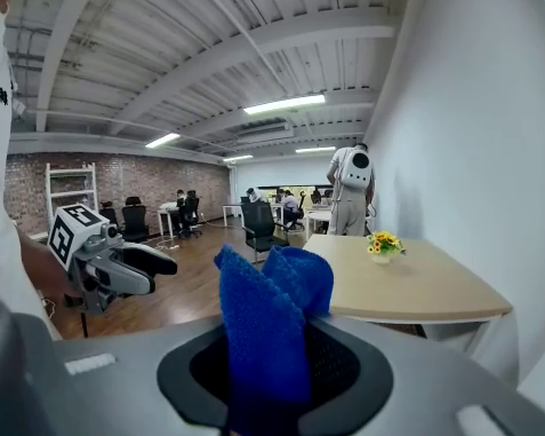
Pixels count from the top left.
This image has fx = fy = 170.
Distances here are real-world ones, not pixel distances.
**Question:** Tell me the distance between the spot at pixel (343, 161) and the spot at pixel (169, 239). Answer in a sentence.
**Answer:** I get 14.2 feet.

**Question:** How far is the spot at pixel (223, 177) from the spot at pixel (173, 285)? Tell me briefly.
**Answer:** About 18.1 feet apart.

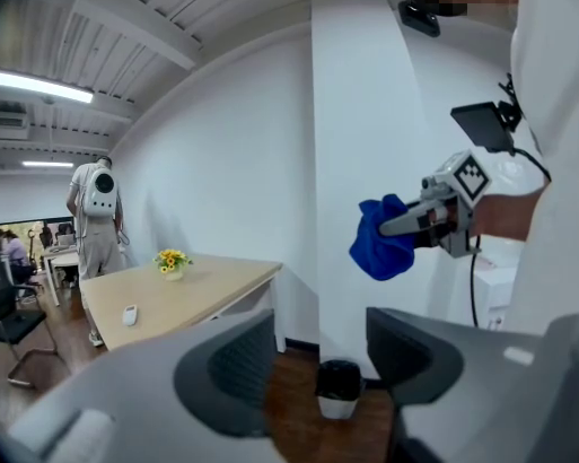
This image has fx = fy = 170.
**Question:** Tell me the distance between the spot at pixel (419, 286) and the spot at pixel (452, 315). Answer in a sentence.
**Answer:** I get 0.9 feet.

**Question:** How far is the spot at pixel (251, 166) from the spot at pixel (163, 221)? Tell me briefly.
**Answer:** About 4.5 feet apart.

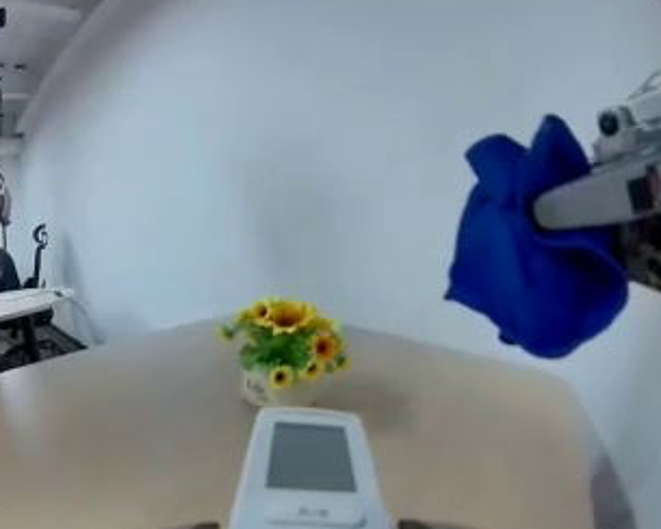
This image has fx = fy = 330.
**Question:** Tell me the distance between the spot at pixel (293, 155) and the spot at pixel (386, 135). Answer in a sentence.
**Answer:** I get 1.0 feet.

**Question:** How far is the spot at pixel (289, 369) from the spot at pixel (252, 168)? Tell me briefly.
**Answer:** About 3.2 feet apart.

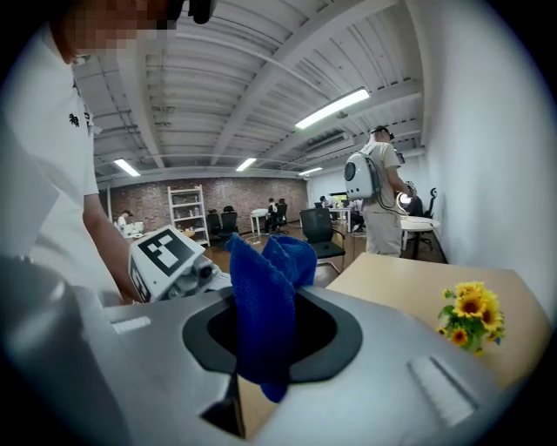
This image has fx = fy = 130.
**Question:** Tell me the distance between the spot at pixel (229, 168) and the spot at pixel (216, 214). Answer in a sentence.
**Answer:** I get 5.5 feet.

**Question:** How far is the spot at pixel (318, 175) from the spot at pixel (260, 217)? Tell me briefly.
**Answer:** About 9.8 feet apart.

